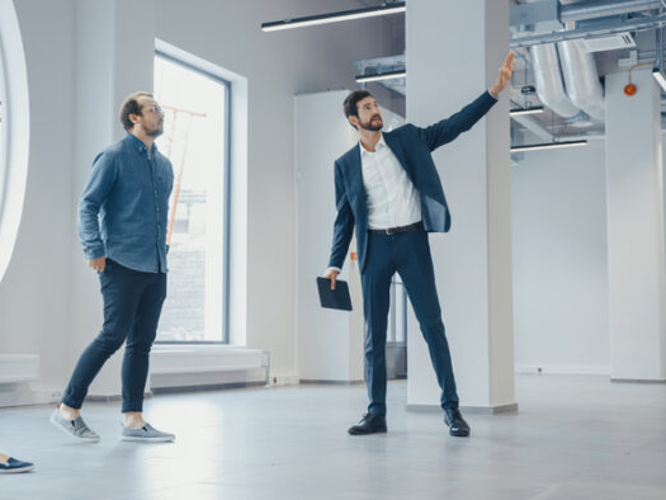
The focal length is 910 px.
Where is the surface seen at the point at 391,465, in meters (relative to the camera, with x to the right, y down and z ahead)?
(0.18, 0.68, 2.89)

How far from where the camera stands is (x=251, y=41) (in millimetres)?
8693

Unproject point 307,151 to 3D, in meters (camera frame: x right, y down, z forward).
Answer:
(-0.26, -0.99, 9.19)

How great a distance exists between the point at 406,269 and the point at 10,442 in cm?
177

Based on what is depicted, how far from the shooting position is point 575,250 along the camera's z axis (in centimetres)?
1351

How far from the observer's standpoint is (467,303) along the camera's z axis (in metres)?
4.76

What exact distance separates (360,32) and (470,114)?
723 cm

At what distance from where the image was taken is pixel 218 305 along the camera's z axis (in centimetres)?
844

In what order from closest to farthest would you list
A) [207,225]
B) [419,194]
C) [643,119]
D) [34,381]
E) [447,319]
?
[419,194] < [447,319] < [34,381] < [207,225] < [643,119]

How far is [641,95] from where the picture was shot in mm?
10326

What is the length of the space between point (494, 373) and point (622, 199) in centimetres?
612

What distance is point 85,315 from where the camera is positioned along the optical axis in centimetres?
616

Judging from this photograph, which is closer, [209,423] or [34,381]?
[209,423]

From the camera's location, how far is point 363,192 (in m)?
4.01

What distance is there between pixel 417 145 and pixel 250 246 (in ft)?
15.3

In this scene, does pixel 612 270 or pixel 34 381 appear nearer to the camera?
pixel 34 381

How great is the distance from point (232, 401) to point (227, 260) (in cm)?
261

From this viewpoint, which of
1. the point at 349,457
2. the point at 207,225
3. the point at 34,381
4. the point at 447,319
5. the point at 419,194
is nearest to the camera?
the point at 349,457

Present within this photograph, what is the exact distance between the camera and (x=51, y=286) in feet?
19.9

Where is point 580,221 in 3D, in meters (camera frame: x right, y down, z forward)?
(3.63, -0.42, 13.51)

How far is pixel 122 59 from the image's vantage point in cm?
636

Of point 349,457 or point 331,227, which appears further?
point 331,227

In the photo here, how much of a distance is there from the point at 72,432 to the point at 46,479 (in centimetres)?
93
